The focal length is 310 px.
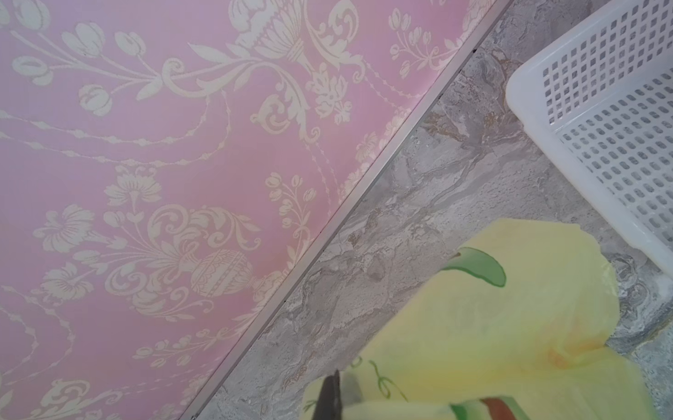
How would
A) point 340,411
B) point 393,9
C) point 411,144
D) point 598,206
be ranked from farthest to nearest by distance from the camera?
point 411,144, point 393,9, point 598,206, point 340,411

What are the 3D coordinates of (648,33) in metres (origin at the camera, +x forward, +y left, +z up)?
(0.335, -0.343, 0.181)

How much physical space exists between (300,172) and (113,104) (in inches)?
9.00

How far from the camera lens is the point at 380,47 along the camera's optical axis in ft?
1.394

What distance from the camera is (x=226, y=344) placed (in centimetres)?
54.4

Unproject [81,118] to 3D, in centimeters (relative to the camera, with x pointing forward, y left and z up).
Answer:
(26.8, 21.8, 7.3)

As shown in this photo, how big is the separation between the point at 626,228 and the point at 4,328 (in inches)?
22.96

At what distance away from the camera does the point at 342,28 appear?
37.5cm

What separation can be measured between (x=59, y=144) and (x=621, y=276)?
1.806 feet

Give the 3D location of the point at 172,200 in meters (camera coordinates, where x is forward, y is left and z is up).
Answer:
(0.353, 0.186, 0.010)

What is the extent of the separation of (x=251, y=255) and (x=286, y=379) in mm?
183

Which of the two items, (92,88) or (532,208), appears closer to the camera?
(92,88)

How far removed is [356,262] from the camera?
0.476 metres

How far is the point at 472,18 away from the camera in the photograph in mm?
515

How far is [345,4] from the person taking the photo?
36.2cm

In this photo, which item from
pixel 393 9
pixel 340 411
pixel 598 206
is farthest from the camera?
pixel 393 9

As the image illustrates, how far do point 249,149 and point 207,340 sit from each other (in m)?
0.318

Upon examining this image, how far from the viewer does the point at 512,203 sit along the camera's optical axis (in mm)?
386

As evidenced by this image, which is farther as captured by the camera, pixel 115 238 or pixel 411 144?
pixel 411 144

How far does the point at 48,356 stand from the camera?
0.356 meters

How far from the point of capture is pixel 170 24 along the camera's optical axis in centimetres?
27.4

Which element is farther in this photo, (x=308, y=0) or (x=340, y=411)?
(x=308, y=0)

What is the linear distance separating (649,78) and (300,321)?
21.48 inches
